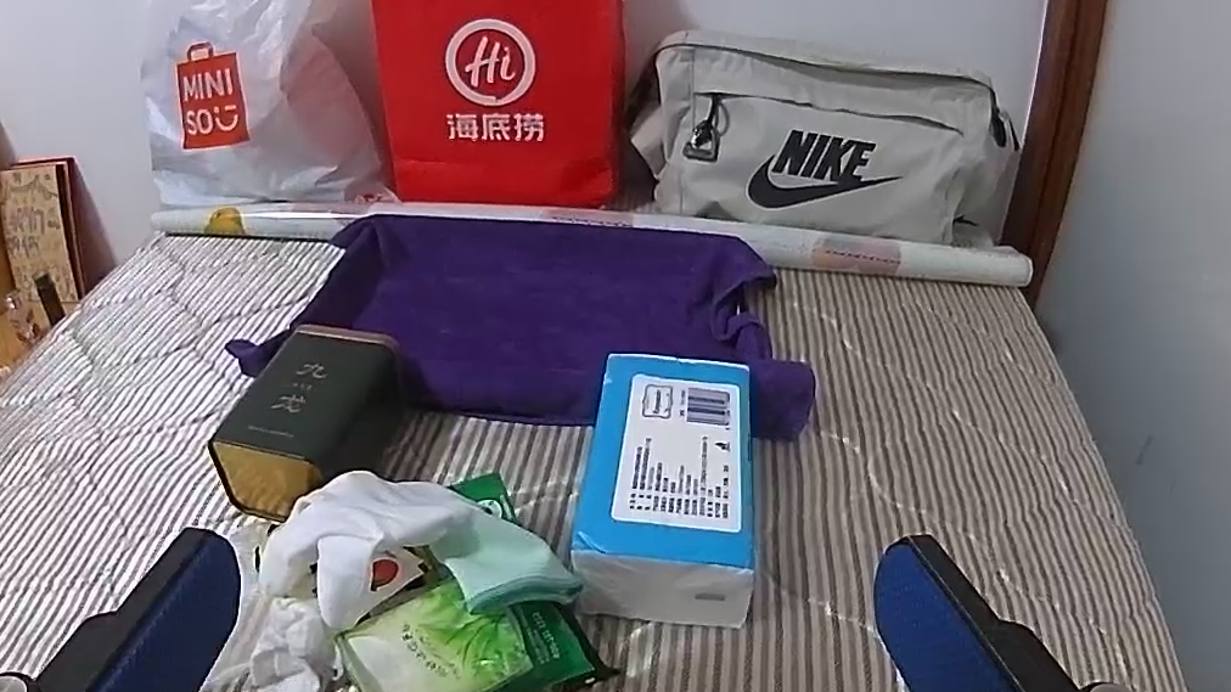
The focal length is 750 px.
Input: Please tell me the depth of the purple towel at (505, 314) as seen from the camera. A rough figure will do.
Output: 60 cm from the camera.
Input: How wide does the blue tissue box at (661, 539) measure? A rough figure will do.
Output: 9 cm
